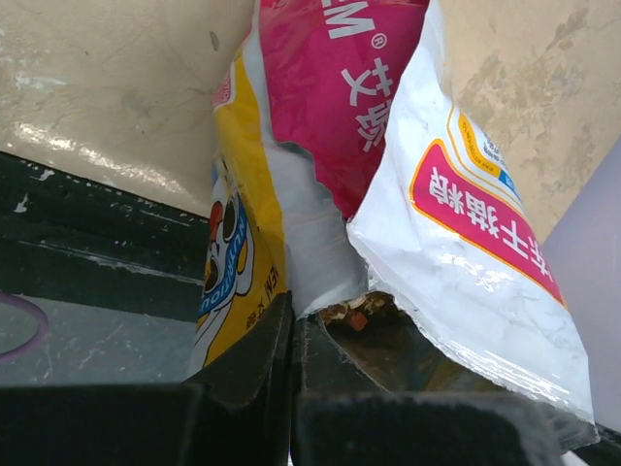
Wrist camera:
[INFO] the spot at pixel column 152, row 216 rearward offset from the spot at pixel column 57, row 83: 7.6 centimetres.
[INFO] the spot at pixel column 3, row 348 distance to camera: 35.3 centimetres.
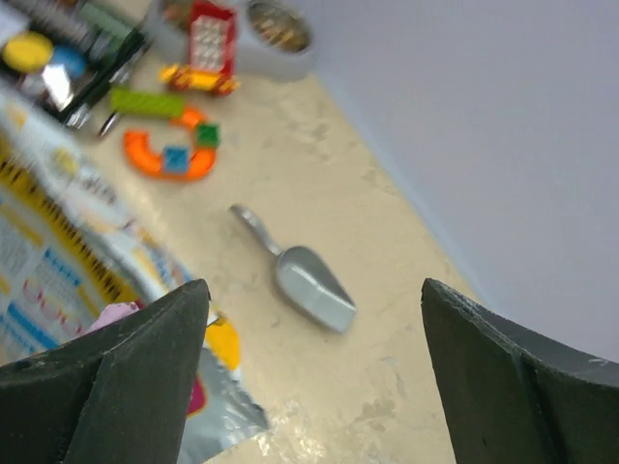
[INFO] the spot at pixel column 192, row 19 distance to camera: 63.2 centimetres.
